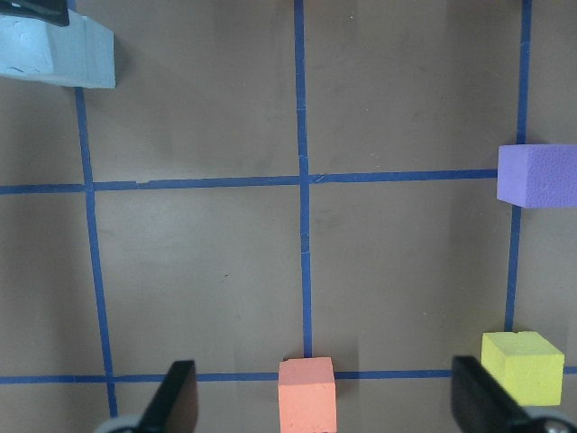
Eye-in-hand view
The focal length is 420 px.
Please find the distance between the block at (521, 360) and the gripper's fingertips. 37.0cm.
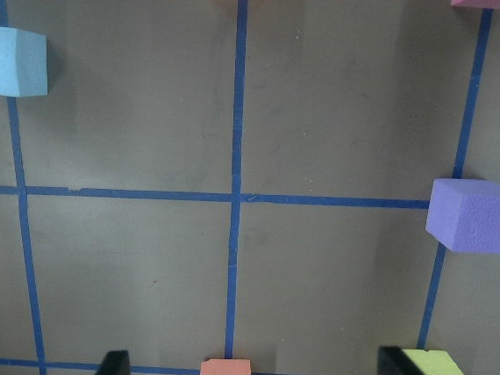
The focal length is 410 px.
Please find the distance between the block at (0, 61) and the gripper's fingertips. 35.5cm.
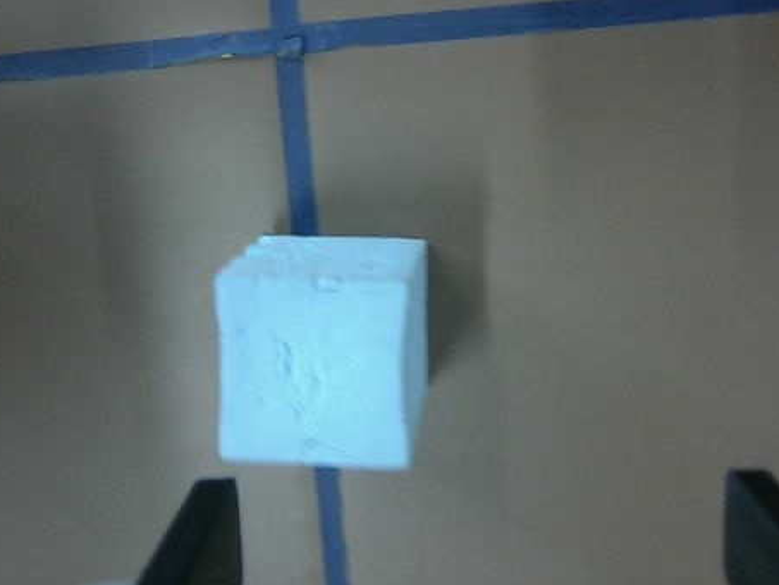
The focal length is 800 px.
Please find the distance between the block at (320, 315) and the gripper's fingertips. 8.7cm.
